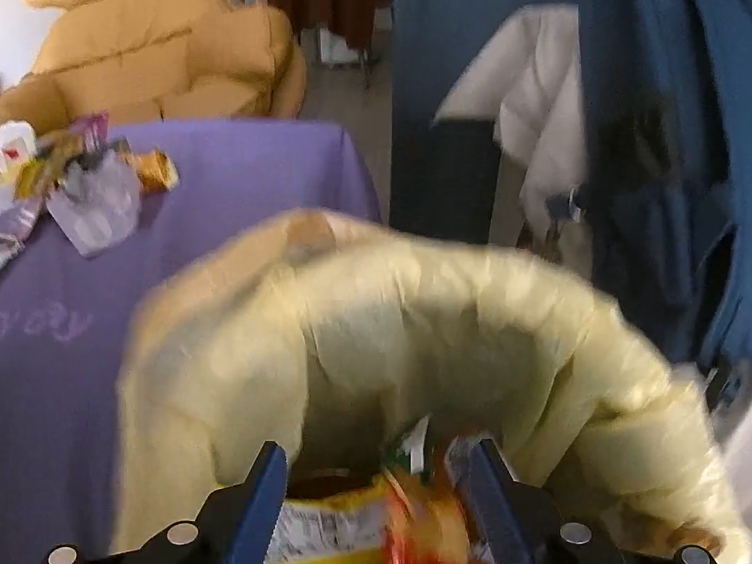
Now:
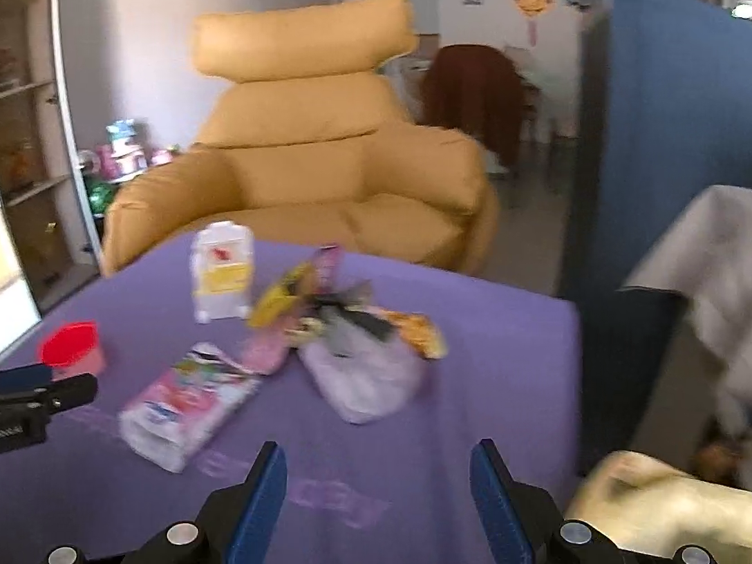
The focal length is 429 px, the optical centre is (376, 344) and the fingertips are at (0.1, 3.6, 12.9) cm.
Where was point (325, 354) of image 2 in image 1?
[67, 203]
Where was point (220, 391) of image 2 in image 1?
out of view
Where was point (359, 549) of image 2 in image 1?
[62, 358]
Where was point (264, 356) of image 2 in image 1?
[26, 222]
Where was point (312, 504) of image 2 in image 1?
[35, 330]
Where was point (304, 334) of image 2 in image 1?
[58, 194]
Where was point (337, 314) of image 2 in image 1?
[77, 166]
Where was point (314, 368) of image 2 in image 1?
[58, 218]
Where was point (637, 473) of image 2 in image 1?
[331, 234]
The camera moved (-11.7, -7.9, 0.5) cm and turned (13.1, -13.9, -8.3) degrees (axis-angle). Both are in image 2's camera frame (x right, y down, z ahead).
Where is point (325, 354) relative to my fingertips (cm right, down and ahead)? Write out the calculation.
In image 1: (67, 203)
Lens distortion: too large to triangulate
Estimated depth ≈ 31.3 cm
Right of the camera = (x - centre x) · depth / focal length = (325 - 376) · 31.3 / 429 = -3.7 cm
Down from the camera = (y - centre y) · depth / focal length = (354 - 344) · 31.3 / 429 = 0.7 cm
From the fingertips = (right, down, depth) - fingertips = (-3.7, 0.7, 31.3) - (0.1, 3.6, 12.9) = (-3.8, -2.9, 18.4) cm
Between the fingers? no
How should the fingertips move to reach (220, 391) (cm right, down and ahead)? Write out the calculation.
In image 1: out of view, so can't triangulate
Estimated depth ≈ 30.1 cm
Right of the camera ≈ -11.6 cm
Down from the camera ≈ 3.5 cm
From the fingertips = (right, down, depth) - fingertips = (-11.6, 3.5, 30.1) - (0.1, 3.6, 12.9) = (-11.7, -0.1, 17.2) cm
Between the fingers? no
